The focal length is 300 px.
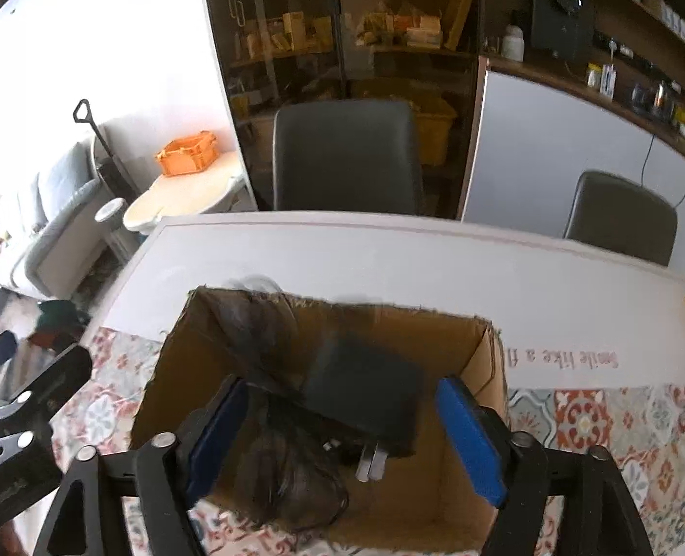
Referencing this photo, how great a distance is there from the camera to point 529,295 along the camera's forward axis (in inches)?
14.97

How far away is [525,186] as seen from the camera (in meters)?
0.811

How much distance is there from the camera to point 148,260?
0.500m

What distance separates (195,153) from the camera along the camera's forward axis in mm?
1214

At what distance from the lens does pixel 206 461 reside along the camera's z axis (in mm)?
64

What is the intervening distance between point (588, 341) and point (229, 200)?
1.234 metres

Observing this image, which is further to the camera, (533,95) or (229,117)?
(229,117)

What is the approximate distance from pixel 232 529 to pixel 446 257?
45.5cm

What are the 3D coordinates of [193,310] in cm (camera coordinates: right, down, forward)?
(-12.0, 2.4, 22.0)

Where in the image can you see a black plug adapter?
[363, 394]

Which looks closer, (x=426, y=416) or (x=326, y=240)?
(x=426, y=416)

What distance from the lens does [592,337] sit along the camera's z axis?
32.1 cm

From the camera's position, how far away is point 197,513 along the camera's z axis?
21.9 cm

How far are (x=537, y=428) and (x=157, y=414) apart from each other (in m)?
0.372

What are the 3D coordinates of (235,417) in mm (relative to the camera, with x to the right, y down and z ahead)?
(-37, 47, 90)

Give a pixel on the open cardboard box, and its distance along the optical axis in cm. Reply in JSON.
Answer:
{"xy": [480, 355], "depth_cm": 19.8}

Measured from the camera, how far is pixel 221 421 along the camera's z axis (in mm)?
78

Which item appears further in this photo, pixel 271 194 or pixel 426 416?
pixel 271 194

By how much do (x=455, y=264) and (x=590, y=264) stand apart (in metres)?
0.287
